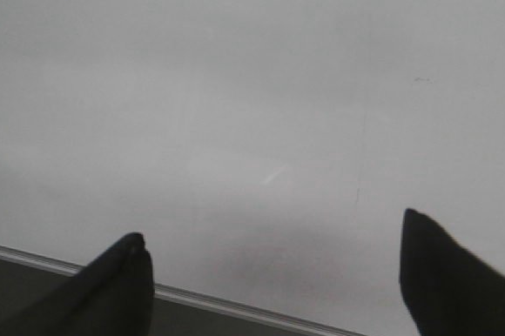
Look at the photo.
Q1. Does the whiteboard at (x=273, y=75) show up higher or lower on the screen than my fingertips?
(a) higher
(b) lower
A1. a

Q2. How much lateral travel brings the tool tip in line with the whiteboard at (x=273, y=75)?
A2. left 0.2 cm

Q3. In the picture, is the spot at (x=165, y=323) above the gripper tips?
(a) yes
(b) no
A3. b

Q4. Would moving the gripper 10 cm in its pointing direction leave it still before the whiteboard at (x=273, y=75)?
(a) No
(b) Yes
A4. b

